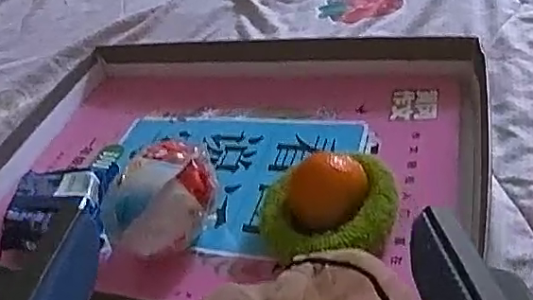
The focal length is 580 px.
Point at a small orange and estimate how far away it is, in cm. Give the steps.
Position in the image: (330, 187)
Endpoints: (286, 192), (368, 192)
Apparent size = 368 - 286 = 82 px
Physical size ≈ 4.1 cm
Distance = focal length * physical size / apparent size = 580 * 4.1 / 82 = 29.0 cm
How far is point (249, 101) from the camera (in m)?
0.41
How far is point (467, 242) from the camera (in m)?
0.10
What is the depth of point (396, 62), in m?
0.40
